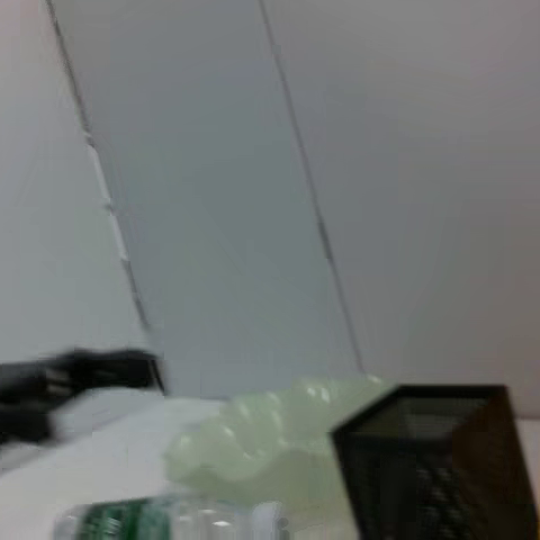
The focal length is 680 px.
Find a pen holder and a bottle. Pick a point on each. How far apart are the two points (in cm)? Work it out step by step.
Pen holder: pixel (431, 456), depth ≈ 33.3 cm
Bottle: pixel (171, 516), depth ≈ 47.5 cm
Difference across the image ≈ 15.6 cm
Depth difference = 47.5 - 33.3 = 14.2 cm
Distance = √(difference across the image² + depth difference²) = √(15.6² + 14.2²) = 21.1 cm
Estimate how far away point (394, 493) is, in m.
0.356
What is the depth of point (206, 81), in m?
0.794
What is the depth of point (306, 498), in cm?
53.1
